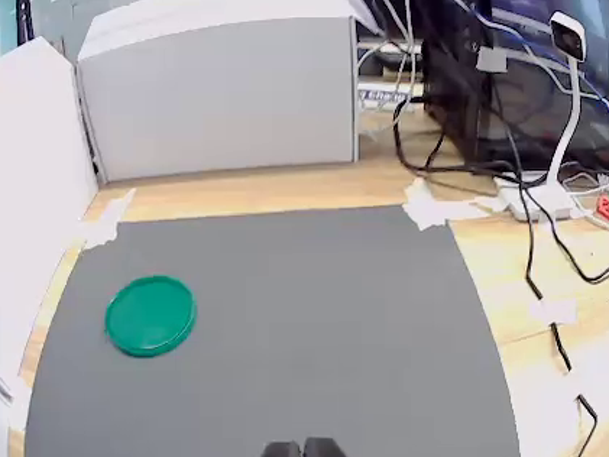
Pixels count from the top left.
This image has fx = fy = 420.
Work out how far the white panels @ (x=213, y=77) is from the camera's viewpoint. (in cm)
In camera coordinates, the white panels @ (x=213, y=77) has a depth of 41.6 cm.
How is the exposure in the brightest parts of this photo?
The brightest parts, such as the white surfaces on the left and the lower right of the table, look washed out.
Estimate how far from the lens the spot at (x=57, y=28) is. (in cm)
In camera coordinates, the spot at (x=57, y=28) has a depth of 289.2 cm.
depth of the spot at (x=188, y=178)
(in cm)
The spot at (x=188, y=178) lies at roughly 49.3 cm from the camera.
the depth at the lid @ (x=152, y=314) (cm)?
From the viewpoint of this photo, the lid @ (x=152, y=314) is 31.6 cm away.
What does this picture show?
A round green lid-like disc lies on a grey mat taped to a wooden table, with white panels, cables and a dark screen-like surface behind it.
